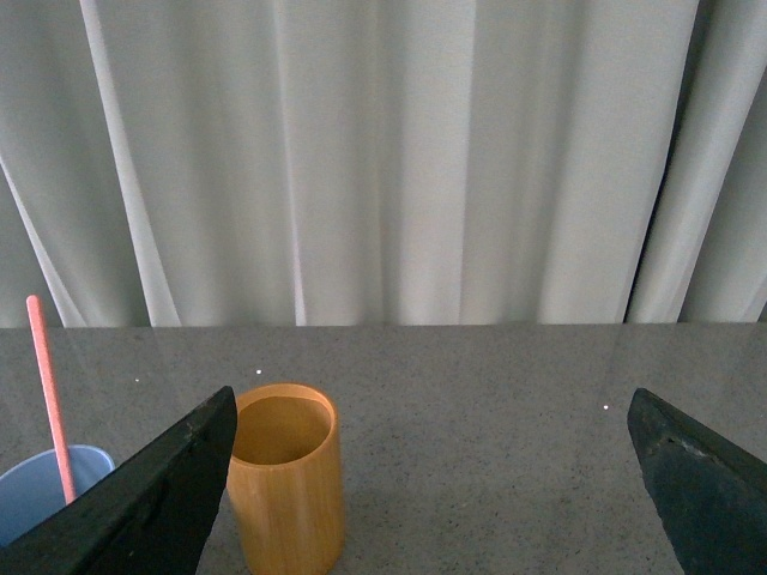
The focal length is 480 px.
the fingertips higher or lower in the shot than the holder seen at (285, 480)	higher
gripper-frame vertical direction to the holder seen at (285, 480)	down
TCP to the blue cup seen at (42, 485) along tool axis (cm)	14
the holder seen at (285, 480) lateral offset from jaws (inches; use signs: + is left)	3
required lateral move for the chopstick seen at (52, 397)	left
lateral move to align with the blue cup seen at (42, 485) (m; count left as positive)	0.24
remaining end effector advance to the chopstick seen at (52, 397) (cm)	17
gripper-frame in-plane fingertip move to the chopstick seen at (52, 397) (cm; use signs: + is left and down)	23, 15
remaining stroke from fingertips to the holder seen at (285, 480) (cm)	12
